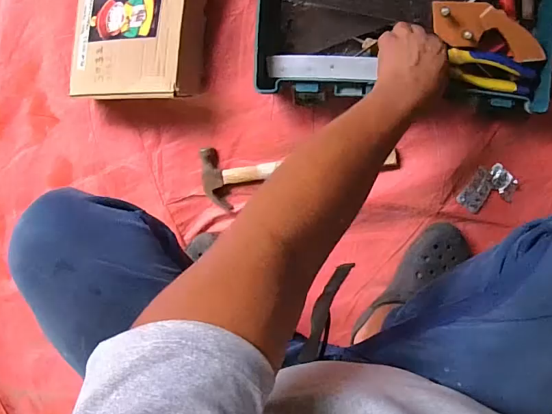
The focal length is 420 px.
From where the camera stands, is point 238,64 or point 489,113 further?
point 238,64

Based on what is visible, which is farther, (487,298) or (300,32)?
(300,32)

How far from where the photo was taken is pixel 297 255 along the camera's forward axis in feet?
0.88

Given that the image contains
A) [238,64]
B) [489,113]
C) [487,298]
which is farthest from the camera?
[238,64]

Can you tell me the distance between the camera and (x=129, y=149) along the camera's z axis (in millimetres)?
679

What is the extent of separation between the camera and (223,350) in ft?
0.67

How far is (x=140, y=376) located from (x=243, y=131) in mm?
511

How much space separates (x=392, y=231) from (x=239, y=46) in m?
0.38

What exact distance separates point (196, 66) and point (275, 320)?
49.2cm

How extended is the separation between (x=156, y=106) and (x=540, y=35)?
59.8 cm

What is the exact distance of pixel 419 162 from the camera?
0.60 meters

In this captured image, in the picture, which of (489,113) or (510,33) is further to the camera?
(489,113)

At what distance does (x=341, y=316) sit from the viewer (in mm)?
709

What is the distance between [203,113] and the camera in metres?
0.65

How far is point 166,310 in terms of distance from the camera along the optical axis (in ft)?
0.76

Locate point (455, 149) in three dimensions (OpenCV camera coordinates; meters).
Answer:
(0.265, -0.090, 0.588)

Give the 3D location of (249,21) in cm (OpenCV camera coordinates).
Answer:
(-5.4, -28.2, 60.5)

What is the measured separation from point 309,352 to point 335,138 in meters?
0.22

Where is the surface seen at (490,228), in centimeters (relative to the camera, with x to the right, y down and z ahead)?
(34.1, 3.2, 61.1)

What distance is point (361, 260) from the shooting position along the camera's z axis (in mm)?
678

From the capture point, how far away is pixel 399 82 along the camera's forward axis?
1.363ft

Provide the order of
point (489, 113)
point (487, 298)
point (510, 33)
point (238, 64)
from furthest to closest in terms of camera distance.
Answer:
point (238, 64), point (489, 113), point (510, 33), point (487, 298)

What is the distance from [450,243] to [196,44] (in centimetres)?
50.1
